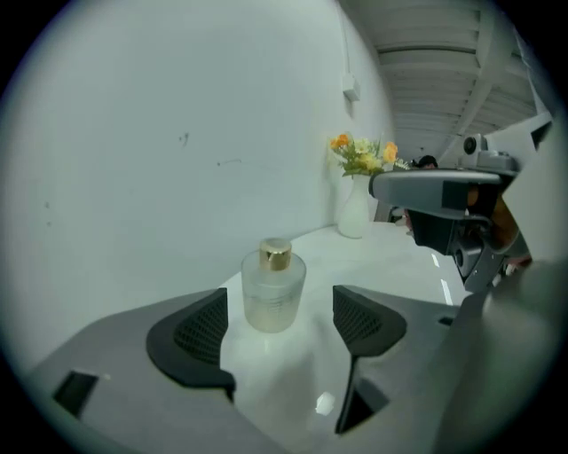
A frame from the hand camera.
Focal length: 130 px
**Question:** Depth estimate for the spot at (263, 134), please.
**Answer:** approx. 0.236 m

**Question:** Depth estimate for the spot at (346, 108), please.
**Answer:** approx. 0.405 m

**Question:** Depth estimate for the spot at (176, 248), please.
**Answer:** approx. 0.189 m

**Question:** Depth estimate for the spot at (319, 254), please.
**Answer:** approx. 0.332 m

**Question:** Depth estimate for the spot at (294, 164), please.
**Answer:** approx. 0.314 m

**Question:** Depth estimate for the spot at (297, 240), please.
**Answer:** approx. 0.382 m

